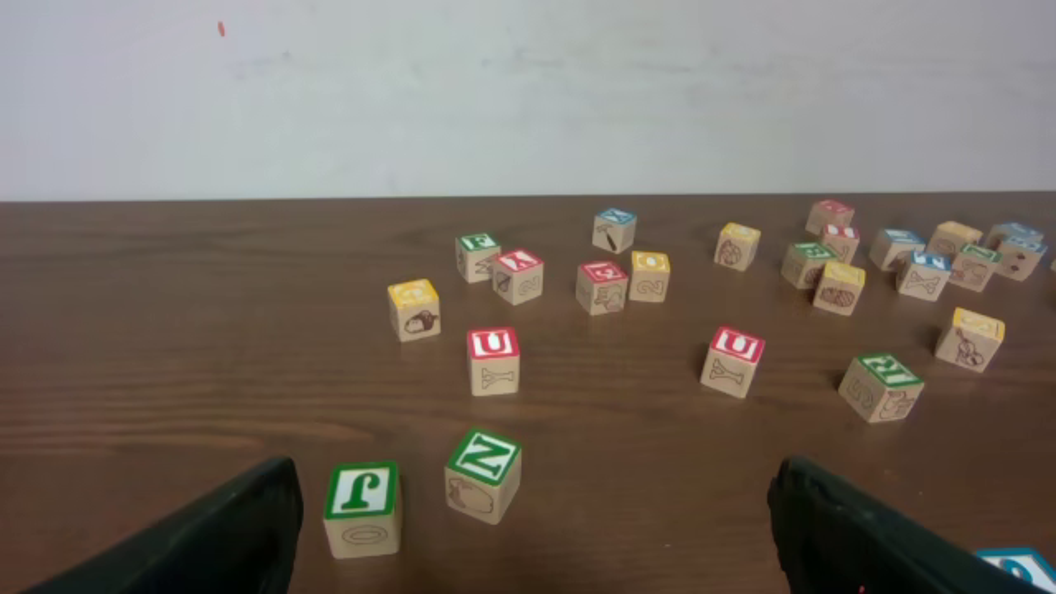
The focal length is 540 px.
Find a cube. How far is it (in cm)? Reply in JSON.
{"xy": [881, 386], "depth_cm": 32.0}
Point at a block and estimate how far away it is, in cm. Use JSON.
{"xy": [482, 472], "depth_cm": 25.4}
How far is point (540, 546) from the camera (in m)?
0.26
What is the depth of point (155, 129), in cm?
52.9
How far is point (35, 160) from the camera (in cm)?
52.9
